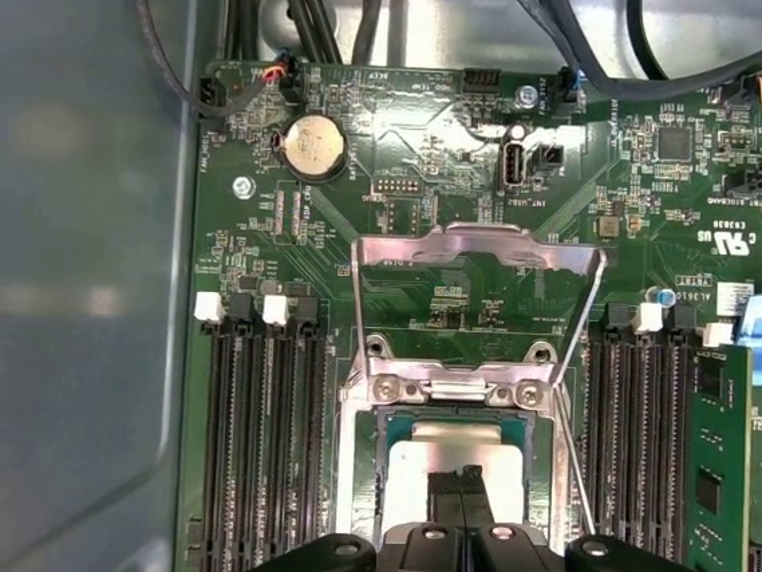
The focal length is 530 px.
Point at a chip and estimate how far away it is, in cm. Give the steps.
Position in the image: (674, 139)
Endpoints: (658, 144), (691, 144)
Span in pixels = 691 - 658 = 33 px
Physical span ~ 1.2 cm
Distance from the camera = focal length * physical span / span in pixels = 530 * 1.2 / 33 = 19.3 cm
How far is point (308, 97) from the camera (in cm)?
18.1
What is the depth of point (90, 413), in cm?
12.9
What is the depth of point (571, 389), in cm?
17.6
